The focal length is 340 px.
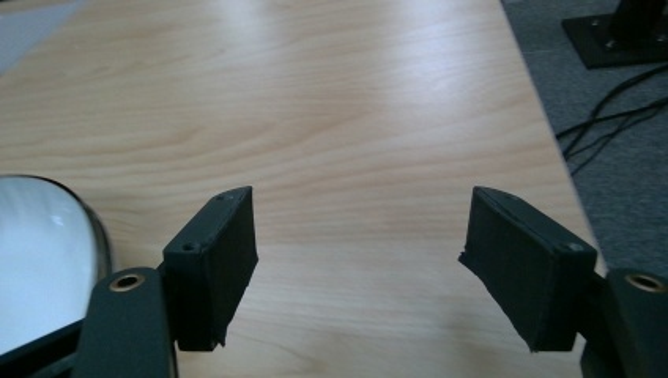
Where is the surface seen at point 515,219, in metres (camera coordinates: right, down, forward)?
(0.042, 0.007, 0.078)

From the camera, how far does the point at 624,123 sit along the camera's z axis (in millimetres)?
942

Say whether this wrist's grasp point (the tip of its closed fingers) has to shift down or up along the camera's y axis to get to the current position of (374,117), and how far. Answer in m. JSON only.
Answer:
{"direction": "up", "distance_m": 0.047}

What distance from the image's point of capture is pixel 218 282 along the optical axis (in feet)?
0.241

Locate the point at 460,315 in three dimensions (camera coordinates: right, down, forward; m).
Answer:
(0.046, 0.046, 0.123)

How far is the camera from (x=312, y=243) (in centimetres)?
15.4

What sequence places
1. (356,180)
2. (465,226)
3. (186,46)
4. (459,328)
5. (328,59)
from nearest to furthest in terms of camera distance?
(459,328)
(465,226)
(356,180)
(328,59)
(186,46)

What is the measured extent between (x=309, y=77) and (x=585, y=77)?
3.958 ft

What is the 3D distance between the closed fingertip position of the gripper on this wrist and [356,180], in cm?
5.9

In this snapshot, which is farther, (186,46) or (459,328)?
(186,46)

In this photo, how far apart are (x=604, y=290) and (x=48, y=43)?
0.522 metres

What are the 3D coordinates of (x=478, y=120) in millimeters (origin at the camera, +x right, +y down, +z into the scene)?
(76, -36, 179)

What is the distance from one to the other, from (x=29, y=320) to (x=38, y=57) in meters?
0.352

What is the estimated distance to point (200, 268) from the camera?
6.9 cm

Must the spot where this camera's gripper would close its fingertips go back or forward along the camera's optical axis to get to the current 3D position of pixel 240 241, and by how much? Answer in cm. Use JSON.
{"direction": "back", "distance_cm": 2.4}

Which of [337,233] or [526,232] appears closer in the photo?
[526,232]

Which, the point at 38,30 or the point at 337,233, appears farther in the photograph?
the point at 38,30

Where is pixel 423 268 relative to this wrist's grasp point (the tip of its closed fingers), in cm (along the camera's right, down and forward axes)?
(2.7, 2.5, 2.4)

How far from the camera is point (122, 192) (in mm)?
201

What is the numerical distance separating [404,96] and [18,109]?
1.081 feet

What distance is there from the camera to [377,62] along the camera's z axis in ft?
0.751

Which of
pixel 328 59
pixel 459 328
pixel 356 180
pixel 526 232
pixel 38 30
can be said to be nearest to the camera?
pixel 526 232

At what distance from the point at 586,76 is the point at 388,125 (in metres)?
1.223

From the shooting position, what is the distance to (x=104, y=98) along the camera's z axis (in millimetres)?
276

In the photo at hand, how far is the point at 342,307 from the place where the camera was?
13.3 cm

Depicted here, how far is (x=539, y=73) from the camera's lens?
1.138 metres

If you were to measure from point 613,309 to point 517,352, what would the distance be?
0.065 metres
